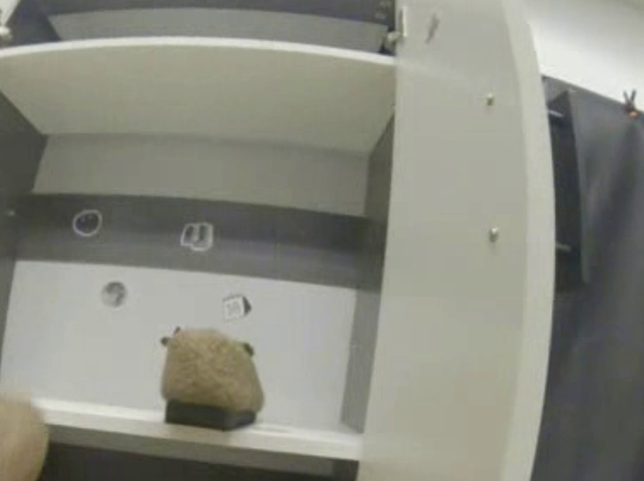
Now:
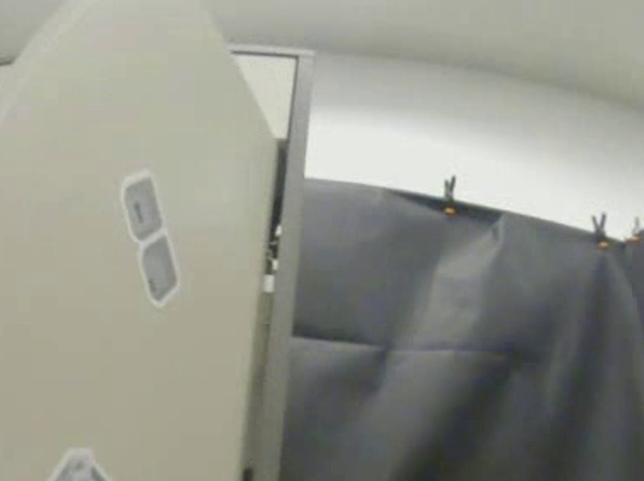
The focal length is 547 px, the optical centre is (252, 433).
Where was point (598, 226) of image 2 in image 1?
[629, 99]
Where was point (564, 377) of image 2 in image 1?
[600, 210]
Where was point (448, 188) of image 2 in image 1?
hidden
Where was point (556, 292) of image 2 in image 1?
[592, 145]
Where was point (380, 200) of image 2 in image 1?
hidden
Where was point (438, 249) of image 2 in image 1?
hidden
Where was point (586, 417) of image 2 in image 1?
[619, 244]
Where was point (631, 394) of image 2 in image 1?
out of view
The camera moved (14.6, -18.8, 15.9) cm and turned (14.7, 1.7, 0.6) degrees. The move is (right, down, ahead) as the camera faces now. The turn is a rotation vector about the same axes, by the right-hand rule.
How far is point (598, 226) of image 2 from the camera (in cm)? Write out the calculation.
Match in image 1: (629, 99)
Lens distortion: too large to triangulate
Estimated depth: about 95.9 cm
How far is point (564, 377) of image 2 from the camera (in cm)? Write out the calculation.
Match in image 1: (600, 210)
Lens distortion: too large to triangulate
Estimated depth: about 89.7 cm
